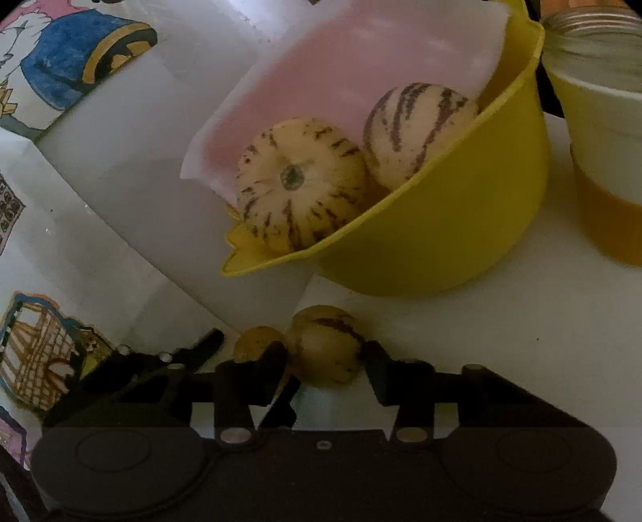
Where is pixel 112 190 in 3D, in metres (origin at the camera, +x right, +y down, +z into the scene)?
(-0.137, -0.055, 0.153)

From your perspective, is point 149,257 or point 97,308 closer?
point 97,308

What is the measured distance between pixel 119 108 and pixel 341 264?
19.0 cm

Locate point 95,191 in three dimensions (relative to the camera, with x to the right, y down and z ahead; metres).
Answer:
(-0.146, -0.054, 0.145)

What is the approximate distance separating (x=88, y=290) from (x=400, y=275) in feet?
0.58

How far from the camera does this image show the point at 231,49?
202 mm

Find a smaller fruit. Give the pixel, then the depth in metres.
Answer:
(254, 344), 0.180 metres

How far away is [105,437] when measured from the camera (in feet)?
0.14

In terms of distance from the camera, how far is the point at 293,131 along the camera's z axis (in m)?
0.10

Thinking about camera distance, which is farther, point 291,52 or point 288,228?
point 291,52

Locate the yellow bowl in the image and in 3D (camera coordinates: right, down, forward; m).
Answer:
(441, 236), at (0.041, -0.014, 0.099)

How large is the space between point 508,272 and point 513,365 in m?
0.05

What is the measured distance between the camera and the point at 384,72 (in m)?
0.12

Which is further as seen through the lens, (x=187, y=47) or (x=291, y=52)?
(x=187, y=47)

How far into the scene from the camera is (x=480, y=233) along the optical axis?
0.10 m

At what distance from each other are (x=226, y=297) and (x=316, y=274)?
0.254 ft

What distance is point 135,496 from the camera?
32 mm

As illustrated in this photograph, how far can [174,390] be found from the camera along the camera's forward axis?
0.234ft

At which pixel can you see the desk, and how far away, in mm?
(502, 321), 127 mm

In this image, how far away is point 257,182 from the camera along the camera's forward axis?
10.3cm

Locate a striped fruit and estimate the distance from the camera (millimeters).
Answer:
(326,344), 149 millimeters
